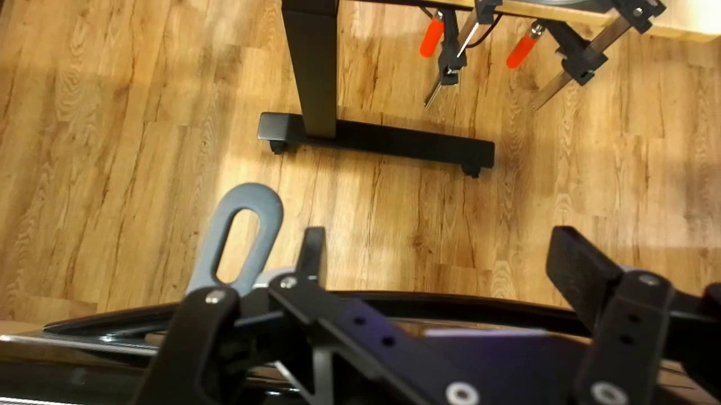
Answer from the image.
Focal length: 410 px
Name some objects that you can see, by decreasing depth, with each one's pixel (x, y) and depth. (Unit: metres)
black metal table leg: [311, 27]; 0.607 m
clamp with orange handle: [450, 60]; 0.502 m

